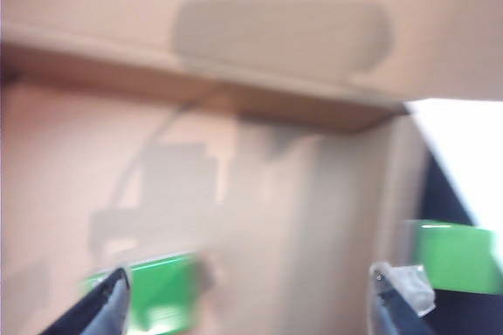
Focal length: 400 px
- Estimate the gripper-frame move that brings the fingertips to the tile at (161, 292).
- 47 millimetres left / 72 millimetres down / 55 millimetres forward
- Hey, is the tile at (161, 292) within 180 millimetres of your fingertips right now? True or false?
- true
